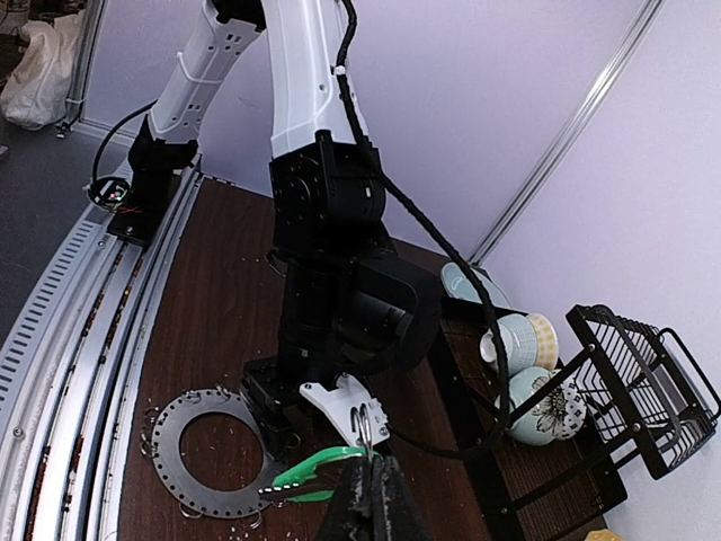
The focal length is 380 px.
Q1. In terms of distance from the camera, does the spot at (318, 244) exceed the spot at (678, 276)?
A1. No.

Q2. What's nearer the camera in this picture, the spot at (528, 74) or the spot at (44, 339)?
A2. The spot at (44, 339).

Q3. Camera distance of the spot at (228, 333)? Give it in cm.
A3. 44.3 cm.

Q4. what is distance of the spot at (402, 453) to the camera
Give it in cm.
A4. 42.8 cm.

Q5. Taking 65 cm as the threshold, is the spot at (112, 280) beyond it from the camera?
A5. No.

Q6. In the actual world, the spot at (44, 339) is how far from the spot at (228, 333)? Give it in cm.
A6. 22.3 cm.

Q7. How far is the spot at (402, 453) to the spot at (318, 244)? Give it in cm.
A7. 30.9 cm.

